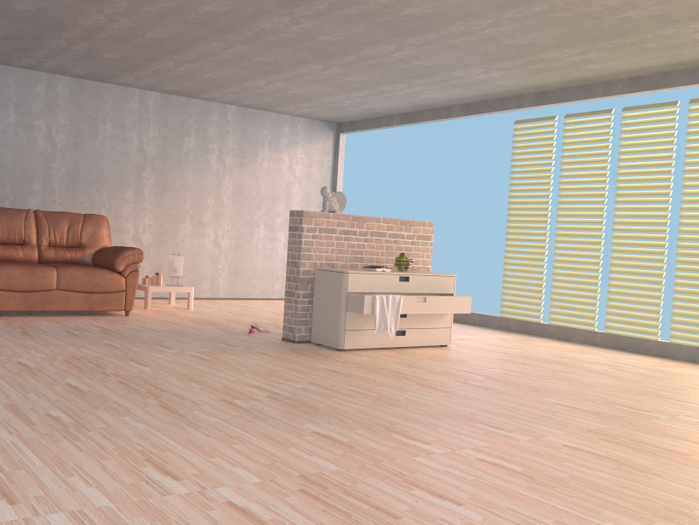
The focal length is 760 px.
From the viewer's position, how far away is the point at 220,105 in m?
9.48

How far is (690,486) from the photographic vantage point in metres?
2.82

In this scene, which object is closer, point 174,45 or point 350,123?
point 174,45

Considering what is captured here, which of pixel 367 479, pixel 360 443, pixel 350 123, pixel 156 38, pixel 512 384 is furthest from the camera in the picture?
pixel 350 123

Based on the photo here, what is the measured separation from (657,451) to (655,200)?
13.0 feet

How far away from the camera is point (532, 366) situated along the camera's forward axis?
5.60 meters

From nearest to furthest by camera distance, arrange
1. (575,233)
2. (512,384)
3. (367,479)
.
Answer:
1. (367,479)
2. (512,384)
3. (575,233)

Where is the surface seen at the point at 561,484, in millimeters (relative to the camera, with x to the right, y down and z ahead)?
(764, 800, 2727)

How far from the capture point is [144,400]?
11.9 feet

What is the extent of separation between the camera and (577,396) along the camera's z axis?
4.48m

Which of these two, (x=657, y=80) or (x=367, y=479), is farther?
(x=657, y=80)

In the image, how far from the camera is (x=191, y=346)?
5.47 metres

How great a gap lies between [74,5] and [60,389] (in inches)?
128

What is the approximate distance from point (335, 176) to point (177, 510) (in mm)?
8576

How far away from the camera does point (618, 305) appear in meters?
7.01

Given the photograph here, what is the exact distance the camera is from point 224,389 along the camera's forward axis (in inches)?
158

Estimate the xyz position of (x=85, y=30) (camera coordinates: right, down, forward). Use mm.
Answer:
(-2222, -1952, 6345)

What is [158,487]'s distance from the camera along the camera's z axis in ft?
7.86

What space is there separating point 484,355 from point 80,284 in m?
3.64

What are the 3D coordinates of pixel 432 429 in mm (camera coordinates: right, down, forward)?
(374, 759, 3418)

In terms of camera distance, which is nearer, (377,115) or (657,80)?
(657,80)

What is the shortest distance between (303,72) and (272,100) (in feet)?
5.37

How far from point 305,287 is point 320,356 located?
2.61ft
